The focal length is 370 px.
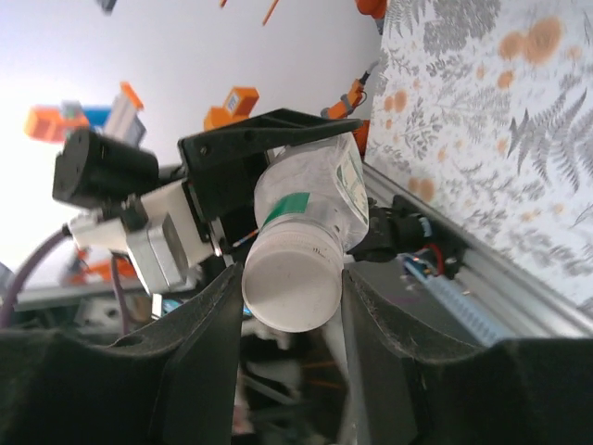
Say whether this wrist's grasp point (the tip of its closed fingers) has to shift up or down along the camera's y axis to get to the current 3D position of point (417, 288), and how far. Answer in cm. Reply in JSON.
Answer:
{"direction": "down", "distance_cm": 10.5}

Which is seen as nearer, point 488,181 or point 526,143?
point 526,143

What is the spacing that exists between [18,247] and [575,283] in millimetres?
958

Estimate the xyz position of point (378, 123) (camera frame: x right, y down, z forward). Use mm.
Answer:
(167, -202, 756)

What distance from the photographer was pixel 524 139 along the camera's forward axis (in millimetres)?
433

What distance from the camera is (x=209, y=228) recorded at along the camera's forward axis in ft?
0.89

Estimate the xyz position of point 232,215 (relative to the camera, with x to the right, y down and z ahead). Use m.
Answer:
(-0.051, -0.004, 0.284)

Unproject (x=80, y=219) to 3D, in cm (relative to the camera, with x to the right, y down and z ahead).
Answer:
(-13.0, -0.1, 21.6)

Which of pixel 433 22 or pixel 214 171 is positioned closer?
pixel 214 171

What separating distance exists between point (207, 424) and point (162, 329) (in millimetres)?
27

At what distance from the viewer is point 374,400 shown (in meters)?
0.09

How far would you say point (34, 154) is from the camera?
2.260ft

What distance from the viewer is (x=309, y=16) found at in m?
0.72

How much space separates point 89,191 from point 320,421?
2898 mm

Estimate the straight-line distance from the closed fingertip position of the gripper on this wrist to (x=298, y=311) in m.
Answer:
0.02

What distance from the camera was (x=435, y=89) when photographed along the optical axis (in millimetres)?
581

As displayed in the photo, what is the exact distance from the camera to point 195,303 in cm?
9.7

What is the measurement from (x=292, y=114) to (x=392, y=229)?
34.4 centimetres

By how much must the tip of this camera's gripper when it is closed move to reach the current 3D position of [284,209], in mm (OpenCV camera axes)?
(-5, -25, 26)

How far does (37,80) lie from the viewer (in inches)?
25.17

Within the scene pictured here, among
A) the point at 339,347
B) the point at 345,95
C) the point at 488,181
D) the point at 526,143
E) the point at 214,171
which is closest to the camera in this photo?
the point at 214,171

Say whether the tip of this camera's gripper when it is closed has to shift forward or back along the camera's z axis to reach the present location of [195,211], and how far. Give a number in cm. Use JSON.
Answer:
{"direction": "forward", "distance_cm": 11.9}

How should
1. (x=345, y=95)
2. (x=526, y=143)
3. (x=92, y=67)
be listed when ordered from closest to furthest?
(x=526, y=143) < (x=92, y=67) < (x=345, y=95)

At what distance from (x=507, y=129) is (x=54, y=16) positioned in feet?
2.39

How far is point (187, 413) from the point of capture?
7.1cm

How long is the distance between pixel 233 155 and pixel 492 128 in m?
0.39

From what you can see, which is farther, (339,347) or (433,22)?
(339,347)
